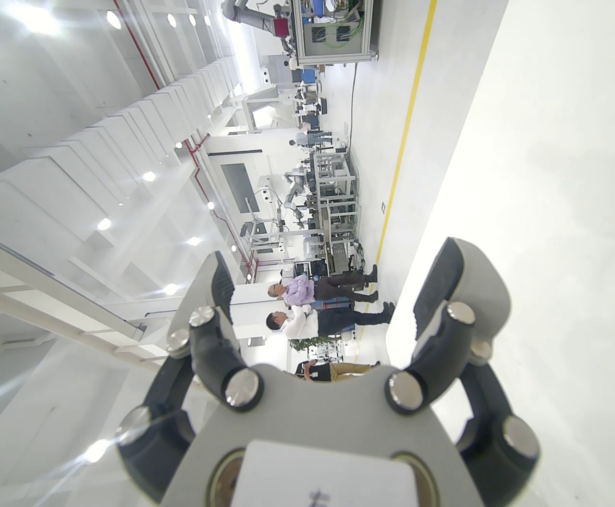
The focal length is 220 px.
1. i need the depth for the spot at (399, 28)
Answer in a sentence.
The distance between the camera and the spot at (399, 28) comes out to 1.98 meters.
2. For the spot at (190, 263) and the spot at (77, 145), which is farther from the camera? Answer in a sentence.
Of the spot at (190, 263) and the spot at (77, 145), the camera is farther from the spot at (190, 263).
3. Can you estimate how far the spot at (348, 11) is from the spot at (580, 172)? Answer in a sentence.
The vector from the spot at (580, 172) to the spot at (348, 11) has a length of 3.21 meters.
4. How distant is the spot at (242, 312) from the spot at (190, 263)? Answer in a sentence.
The Euclidean distance from the spot at (190, 263) to the spot at (242, 312) measures 2.01 meters.
